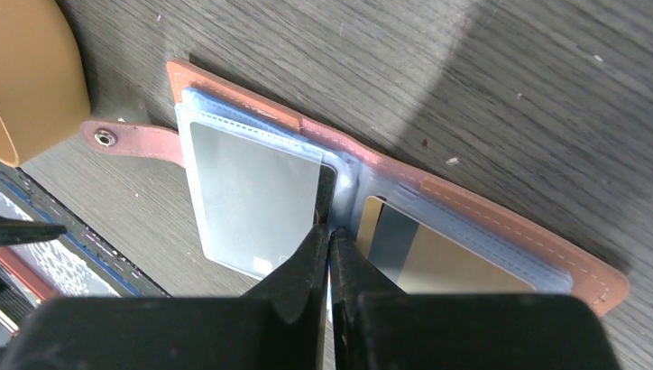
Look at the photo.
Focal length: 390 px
**Question:** Compute the depth of the spot at (218, 265) in camera coordinates.
**Answer:** 245 mm

**Question:** What is the Euclidean distance between the spot at (374, 282) and the spot at (165, 150)?
**Answer:** 132 mm

**Question:** Which is farther out, the spot at (165, 150) or the spot at (85, 232)?
**Answer:** the spot at (85, 232)

**Question:** I want to know how far the spot at (581, 87) is from the camera.
**Answer:** 80 mm

**Question:** ok so the spot at (374, 282) and the spot at (41, 41), which one is further away from the camera in this shot
**Answer:** the spot at (41, 41)

